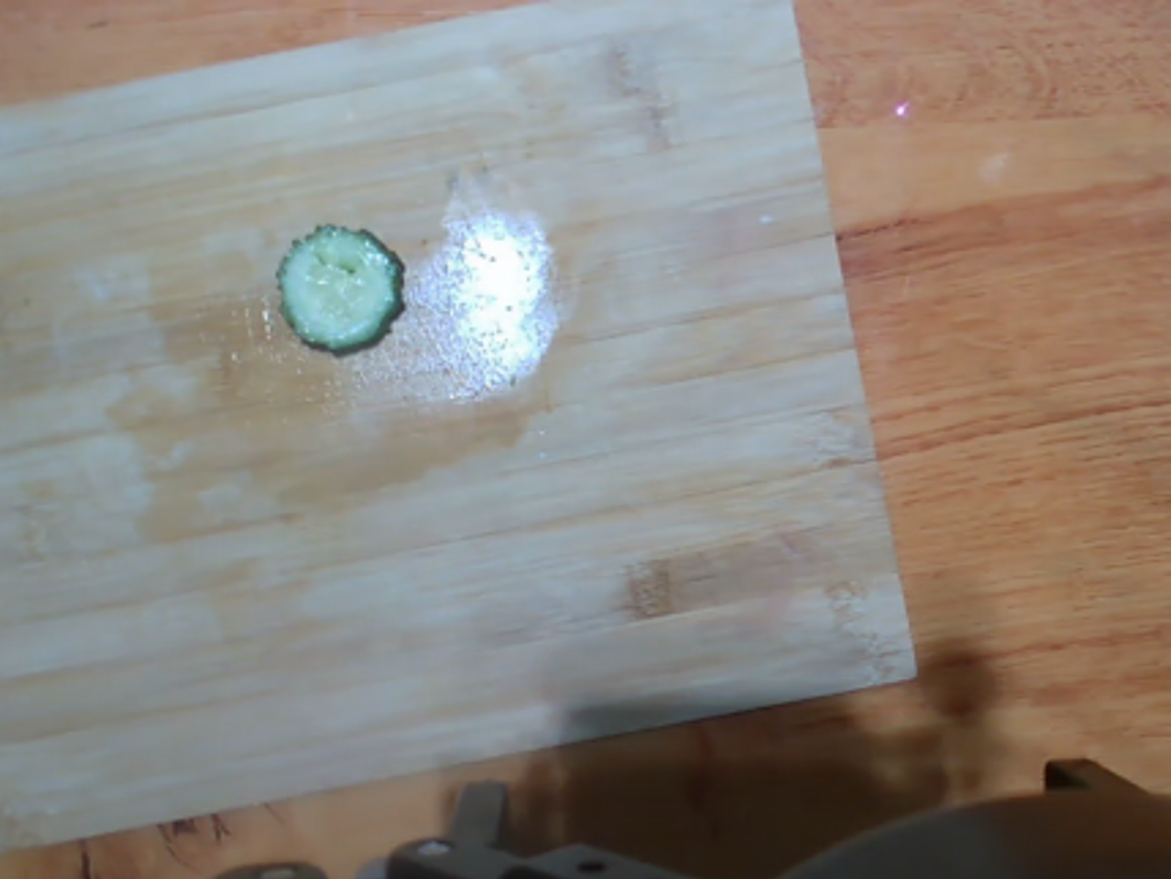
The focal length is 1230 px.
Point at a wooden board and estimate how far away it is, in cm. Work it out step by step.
Location: (293, 569)
Opposite edges: (288, 55), (425, 768)
Size in pixels = √((425 − 288)² + (768 − 55)²) = 726 px
Actual size ≈ 24.2 cm
Depth = focal length × actual size / size in pixels = 1230 × 24.2 / 726 = 41.0 cm
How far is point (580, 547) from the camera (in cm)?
41.1
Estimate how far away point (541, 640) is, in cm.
41.3
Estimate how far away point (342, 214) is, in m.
0.408
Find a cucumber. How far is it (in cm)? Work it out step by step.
Location: (339, 274)
Opposite edges: (294, 242), (383, 331)
Size in pixels = √((383 − 294)² + (331 − 242)²) = 126 px
Actual size ≈ 3.9 cm
Depth = focal length × actual size / size in pixels = 1230 × 3.9 / 126 = 38.1 cm
